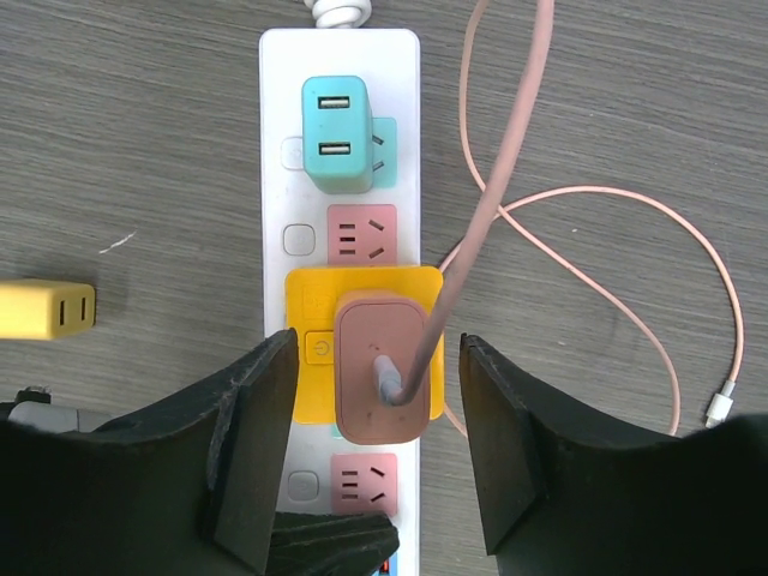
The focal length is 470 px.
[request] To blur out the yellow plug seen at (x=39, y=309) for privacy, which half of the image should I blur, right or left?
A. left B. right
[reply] A. left
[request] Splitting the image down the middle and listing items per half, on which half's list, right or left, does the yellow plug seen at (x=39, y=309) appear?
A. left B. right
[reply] A. left
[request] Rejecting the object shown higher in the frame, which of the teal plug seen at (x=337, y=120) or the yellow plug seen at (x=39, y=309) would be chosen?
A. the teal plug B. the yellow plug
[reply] B. the yellow plug
